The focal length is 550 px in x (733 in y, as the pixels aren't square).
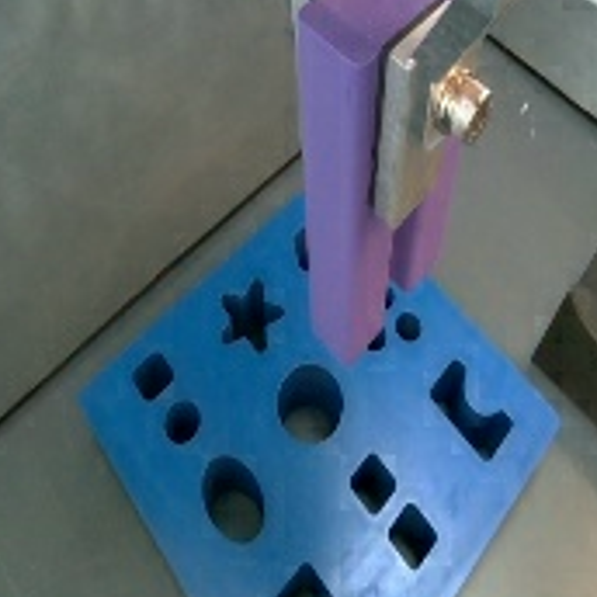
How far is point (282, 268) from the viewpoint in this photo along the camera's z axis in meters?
0.403

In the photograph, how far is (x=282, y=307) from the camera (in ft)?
1.278

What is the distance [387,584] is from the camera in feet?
1.025

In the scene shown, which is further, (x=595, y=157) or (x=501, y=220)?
(x=595, y=157)

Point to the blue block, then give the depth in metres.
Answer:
(470, 515), 0.329 metres

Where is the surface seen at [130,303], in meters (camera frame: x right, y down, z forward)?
(-0.136, 0.003, 0.450)

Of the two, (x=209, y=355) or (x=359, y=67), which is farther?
(x=209, y=355)

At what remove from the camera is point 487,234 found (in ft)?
1.576

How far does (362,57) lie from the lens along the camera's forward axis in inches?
4.42

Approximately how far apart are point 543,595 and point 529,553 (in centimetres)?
2.1

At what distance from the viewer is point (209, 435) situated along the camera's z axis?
35.0 centimetres

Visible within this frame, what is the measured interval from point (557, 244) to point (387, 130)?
0.414m

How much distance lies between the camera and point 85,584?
0.361 metres

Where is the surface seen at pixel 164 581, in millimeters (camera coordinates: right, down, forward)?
(-86, 137, 361)

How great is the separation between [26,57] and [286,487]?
0.257m

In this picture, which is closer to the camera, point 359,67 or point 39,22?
point 359,67

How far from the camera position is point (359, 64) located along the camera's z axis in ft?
0.365

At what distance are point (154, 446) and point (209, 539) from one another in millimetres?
58
